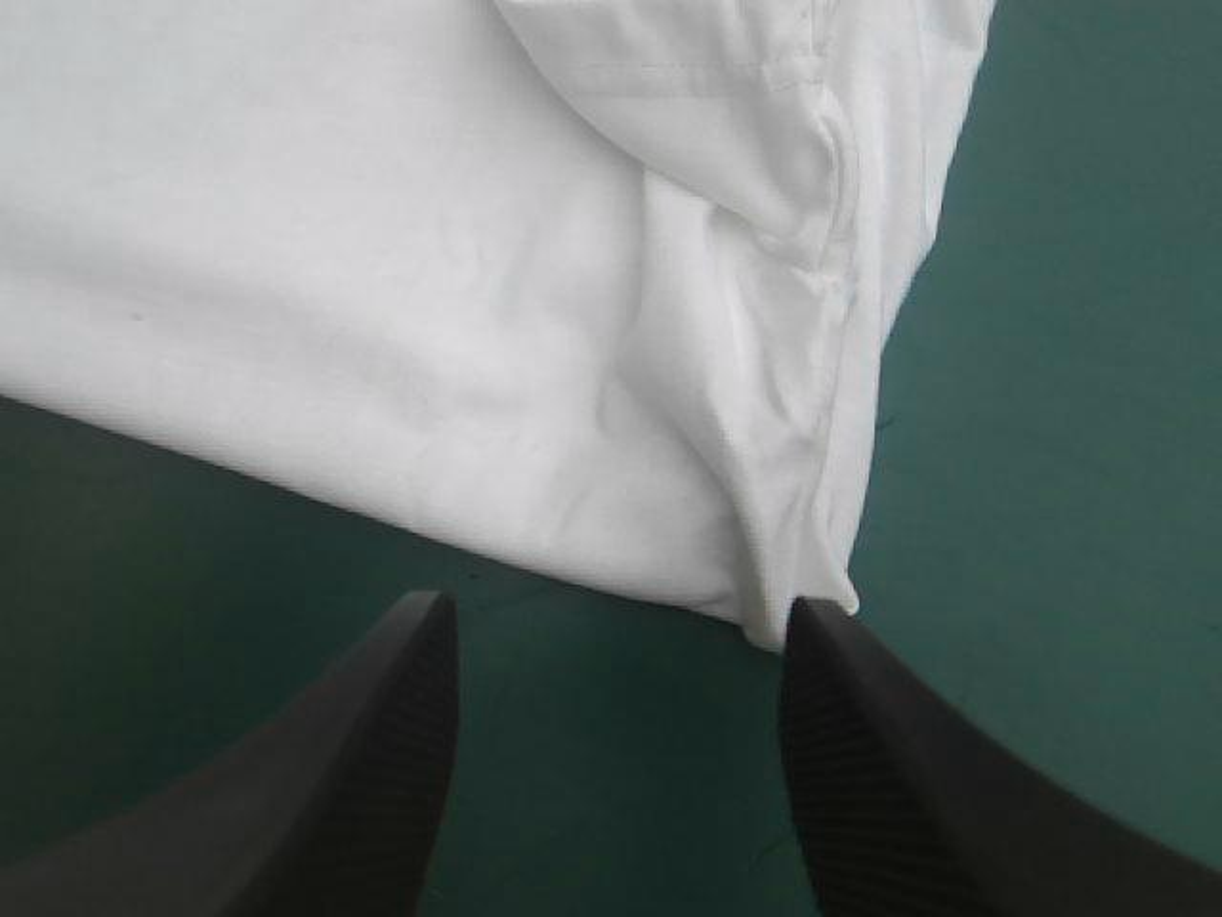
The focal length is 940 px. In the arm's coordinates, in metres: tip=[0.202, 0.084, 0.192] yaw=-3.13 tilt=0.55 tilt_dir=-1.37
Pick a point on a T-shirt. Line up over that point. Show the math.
T-shirt: at (289, 287)
Spot straight below the gripper: (659, 627)
Error right in the image ≈ -0.096 m
Error up in the image ≈ 0.082 m
Image right, in the arm's axes = (cos(yaw), sin(yaw)) = (cos(-3.13), sin(-3.13)) = (-1.000, -0.012)
Image up, in the arm's axes = (-sin(yaw), cos(yaw)) = (0.012, -1.000)
Move = error right × image right + error up × image up = -0.096 × (-1.000, -0.012) + 0.082 × (0.012, -1.000) = (0.097, -0.081) m
Goal = tip + move = (0.202, 0.084) + (0.097, -0.081) = (0.299, 0.003) m
Length of the move = √(0.097² + (-0.081)²) = 0.126 m
Lined up already (within 0.02 m)? 0.126 ≥ 0.02, so no
